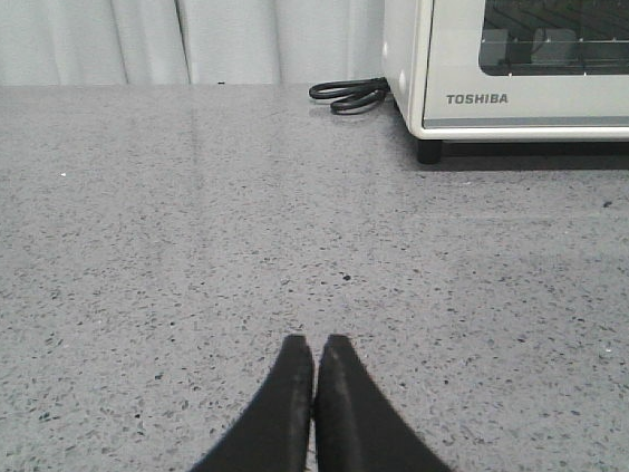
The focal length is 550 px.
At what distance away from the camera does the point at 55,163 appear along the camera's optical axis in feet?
1.393

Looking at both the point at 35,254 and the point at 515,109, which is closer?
the point at 35,254

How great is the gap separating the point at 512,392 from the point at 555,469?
0.034 metres

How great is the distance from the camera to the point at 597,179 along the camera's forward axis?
0.380 meters

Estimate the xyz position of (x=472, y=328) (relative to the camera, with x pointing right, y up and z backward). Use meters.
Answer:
(0.069, -0.040, -0.243)

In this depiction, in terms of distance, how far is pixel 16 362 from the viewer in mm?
230

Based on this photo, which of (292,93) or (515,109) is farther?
(292,93)

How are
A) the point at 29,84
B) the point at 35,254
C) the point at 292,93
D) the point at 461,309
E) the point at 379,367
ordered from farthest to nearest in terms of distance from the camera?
1. the point at 29,84
2. the point at 292,93
3. the point at 35,254
4. the point at 461,309
5. the point at 379,367

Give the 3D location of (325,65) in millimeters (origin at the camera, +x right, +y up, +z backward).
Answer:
(12, 200, -640)

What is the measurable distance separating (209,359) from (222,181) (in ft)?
0.611

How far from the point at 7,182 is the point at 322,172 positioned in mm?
225

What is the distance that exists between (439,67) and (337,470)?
0.335 metres

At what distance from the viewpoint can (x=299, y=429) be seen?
79 mm

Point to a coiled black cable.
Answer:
(349, 95)

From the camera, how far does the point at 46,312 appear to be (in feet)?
0.847

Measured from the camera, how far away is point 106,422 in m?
0.201

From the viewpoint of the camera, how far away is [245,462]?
0.070 m

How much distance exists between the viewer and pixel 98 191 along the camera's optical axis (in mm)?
378
